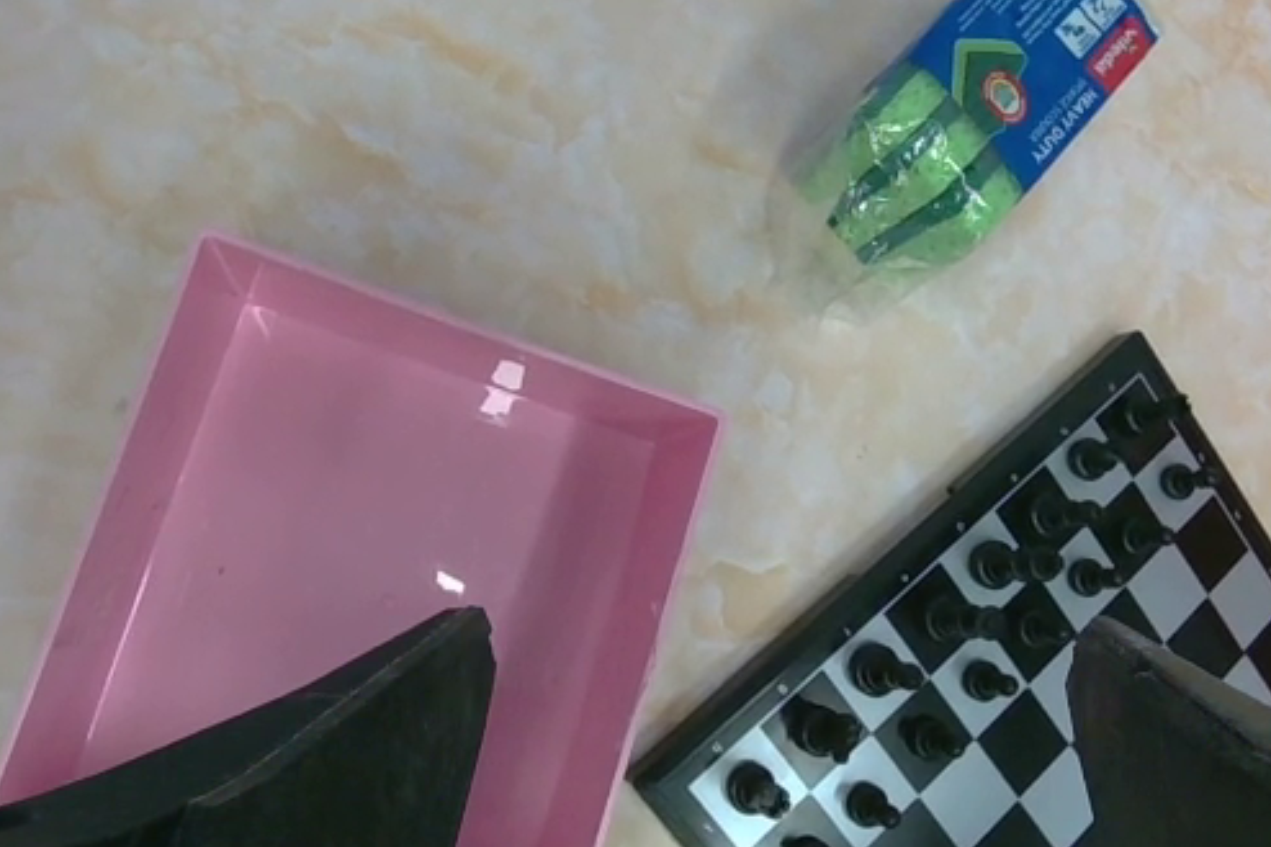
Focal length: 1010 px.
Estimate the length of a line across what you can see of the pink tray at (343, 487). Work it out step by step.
Actual size ≈ 14.9 cm
Edge pixels: (100, 520), (642, 691)
Size in the image = √((642 - 100)² + (691 - 520)²) = 568 px
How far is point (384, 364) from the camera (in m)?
0.33
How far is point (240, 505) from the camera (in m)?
0.31
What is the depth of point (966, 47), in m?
0.34
